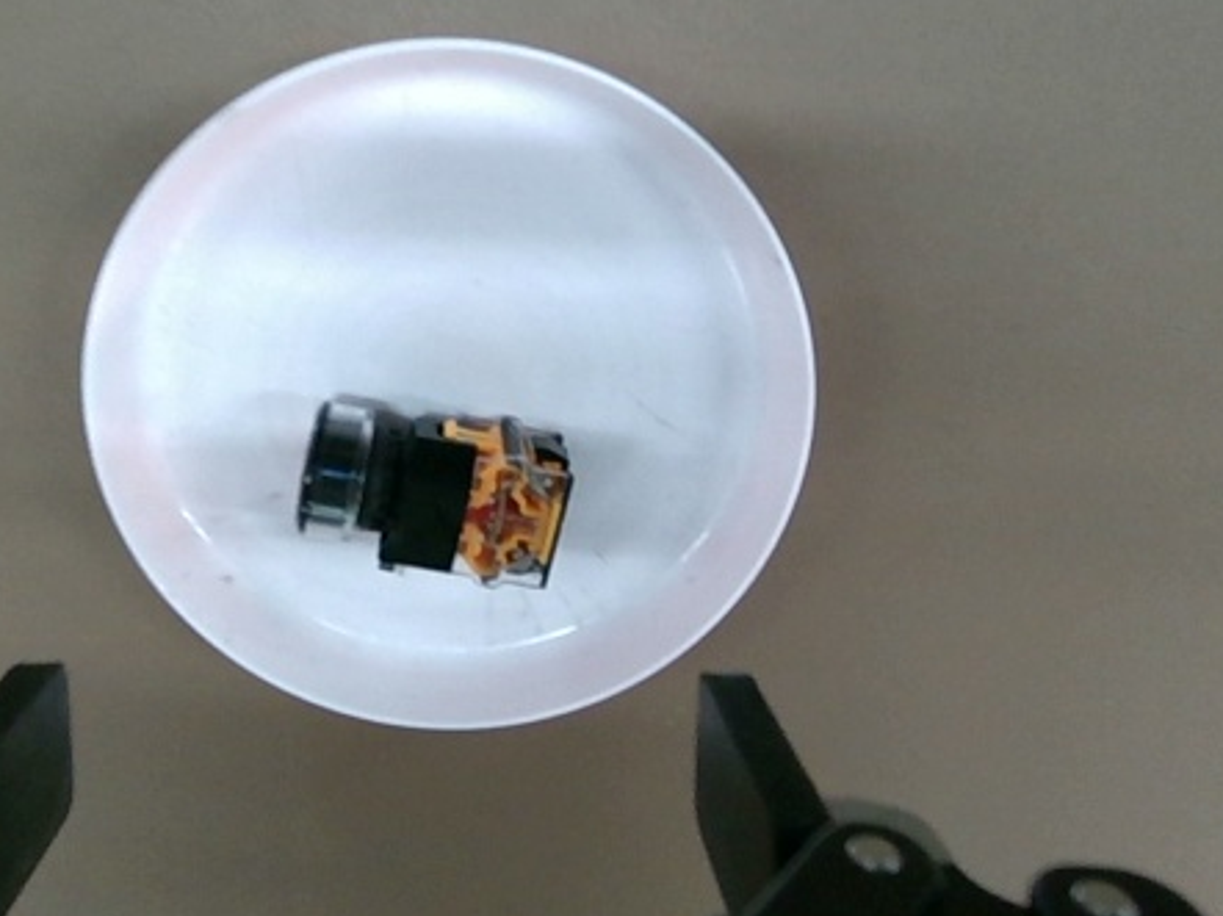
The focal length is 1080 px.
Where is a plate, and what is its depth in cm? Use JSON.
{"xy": [405, 195], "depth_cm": 27.5}
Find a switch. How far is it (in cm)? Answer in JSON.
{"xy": [435, 502], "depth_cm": 26.7}
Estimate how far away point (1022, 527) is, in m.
0.295
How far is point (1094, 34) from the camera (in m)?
0.260
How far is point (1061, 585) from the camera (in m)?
0.299
